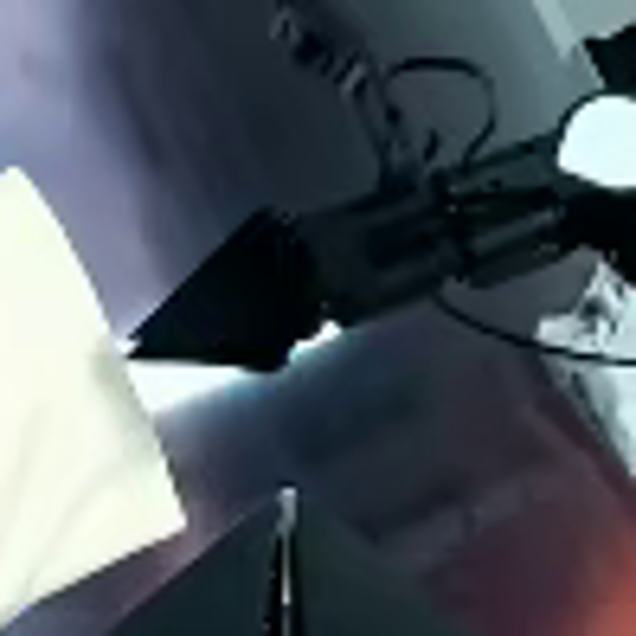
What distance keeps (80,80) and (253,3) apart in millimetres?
190

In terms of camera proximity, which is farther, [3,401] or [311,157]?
[311,157]

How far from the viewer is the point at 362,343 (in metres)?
0.892

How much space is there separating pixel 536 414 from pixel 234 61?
30.7 cm

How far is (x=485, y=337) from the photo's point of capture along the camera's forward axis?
100.2 centimetres

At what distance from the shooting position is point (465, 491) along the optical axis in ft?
2.999

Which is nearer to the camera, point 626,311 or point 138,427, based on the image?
point 138,427

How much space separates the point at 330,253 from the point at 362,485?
176mm

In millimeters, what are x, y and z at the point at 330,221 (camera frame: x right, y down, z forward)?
(6, -45, 719)

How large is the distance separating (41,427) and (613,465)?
1.680ft

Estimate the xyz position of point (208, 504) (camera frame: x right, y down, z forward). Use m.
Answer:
(-0.052, 0.089, 0.740)

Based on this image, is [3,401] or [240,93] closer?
[3,401]

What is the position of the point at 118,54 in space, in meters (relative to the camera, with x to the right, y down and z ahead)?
(-0.107, -0.141, 0.825)

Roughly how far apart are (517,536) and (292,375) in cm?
20.0

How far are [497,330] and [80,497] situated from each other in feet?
1.379

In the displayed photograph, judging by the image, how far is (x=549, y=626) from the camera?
0.922 meters

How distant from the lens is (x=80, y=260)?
74.0 centimetres

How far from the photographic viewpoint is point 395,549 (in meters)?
0.837

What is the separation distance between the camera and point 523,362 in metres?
1.028

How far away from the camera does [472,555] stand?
0.892 meters

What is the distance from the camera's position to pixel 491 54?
1.179m
